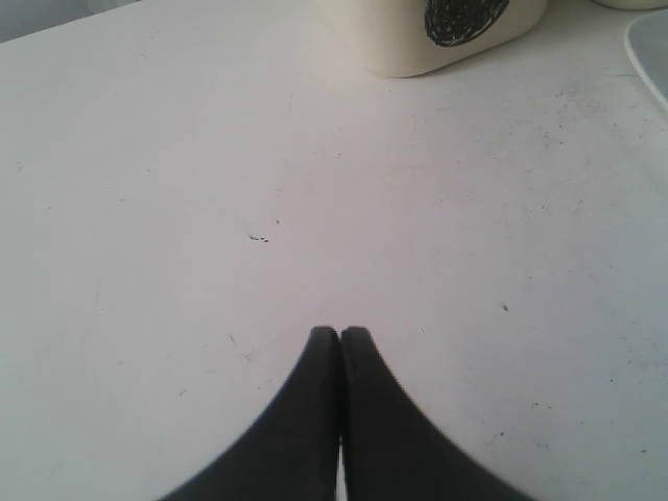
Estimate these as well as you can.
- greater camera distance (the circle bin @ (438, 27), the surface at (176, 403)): the circle bin @ (438, 27)
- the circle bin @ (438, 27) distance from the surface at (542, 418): 25.7 cm
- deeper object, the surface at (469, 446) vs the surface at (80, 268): the surface at (80, 268)
